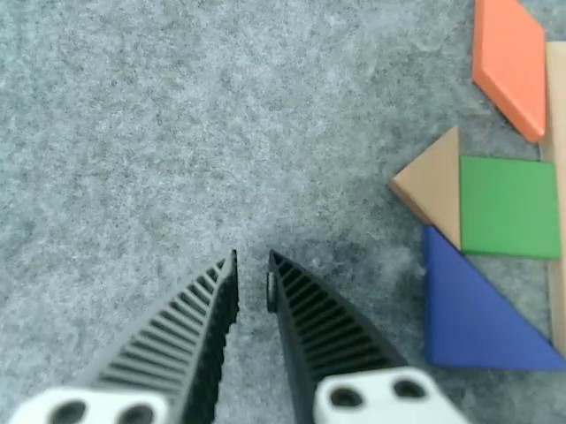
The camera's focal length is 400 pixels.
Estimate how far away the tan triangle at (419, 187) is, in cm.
14.1
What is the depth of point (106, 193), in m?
0.159
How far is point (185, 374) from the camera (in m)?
0.081
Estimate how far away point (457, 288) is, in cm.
13.8
